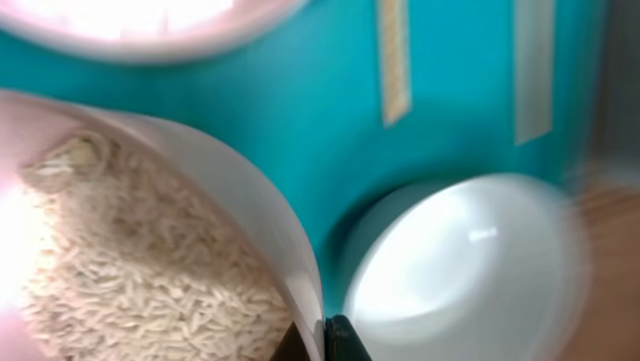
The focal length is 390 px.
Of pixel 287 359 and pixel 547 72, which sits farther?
pixel 547 72

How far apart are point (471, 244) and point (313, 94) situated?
0.126 m

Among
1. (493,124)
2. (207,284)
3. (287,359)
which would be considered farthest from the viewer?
(493,124)

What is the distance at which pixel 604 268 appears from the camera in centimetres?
26.8

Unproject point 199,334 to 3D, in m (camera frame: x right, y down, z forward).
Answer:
(-0.037, 0.048, 0.119)

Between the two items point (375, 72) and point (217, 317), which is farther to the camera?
point (375, 72)

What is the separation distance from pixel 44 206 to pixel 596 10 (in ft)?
0.897

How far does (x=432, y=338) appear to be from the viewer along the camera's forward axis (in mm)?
223

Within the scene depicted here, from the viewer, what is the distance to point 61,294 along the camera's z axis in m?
0.123

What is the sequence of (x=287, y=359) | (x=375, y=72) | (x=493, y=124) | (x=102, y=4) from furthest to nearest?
(x=493, y=124) → (x=375, y=72) → (x=102, y=4) → (x=287, y=359)

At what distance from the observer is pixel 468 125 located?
211mm

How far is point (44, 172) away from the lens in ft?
0.370

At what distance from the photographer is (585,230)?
0.837ft

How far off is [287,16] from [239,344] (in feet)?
0.444

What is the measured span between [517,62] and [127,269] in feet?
0.692

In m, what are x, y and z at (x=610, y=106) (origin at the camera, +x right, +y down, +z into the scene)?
(0.164, -0.042, 0.217)

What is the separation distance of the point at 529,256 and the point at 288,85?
0.504 ft

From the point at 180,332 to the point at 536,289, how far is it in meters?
0.181

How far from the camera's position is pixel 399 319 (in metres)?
0.222

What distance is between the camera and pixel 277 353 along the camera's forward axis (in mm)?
71

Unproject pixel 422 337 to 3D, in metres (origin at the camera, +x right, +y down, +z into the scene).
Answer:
(0.060, 0.092, 0.223)

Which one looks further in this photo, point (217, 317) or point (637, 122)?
point (637, 122)

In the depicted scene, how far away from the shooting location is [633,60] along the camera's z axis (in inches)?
7.96
